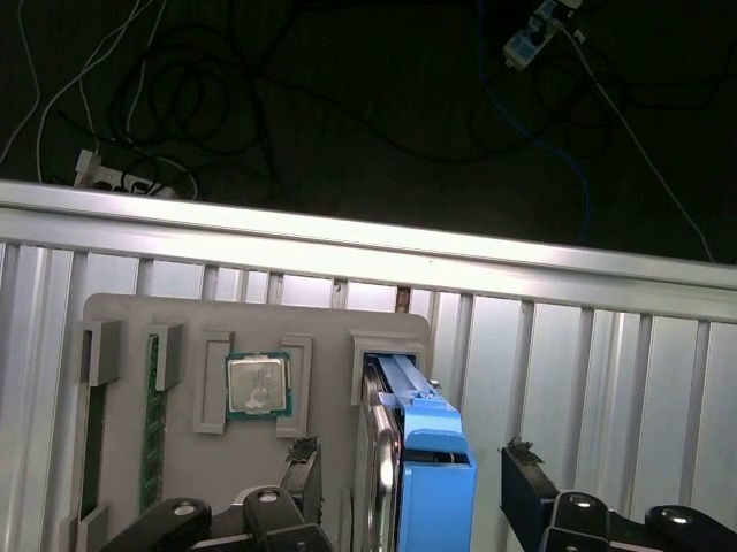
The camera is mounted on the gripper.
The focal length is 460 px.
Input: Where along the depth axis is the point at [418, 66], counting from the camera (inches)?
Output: Approx. 42.6 in.
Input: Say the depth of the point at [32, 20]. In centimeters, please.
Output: Approx. 104.5 cm.
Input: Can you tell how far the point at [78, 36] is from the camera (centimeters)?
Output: Approx. 104.9 cm.
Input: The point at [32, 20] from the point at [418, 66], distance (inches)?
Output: Approx. 35.5 in.
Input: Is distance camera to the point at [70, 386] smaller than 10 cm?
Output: No.
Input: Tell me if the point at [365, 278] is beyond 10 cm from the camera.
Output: Yes.
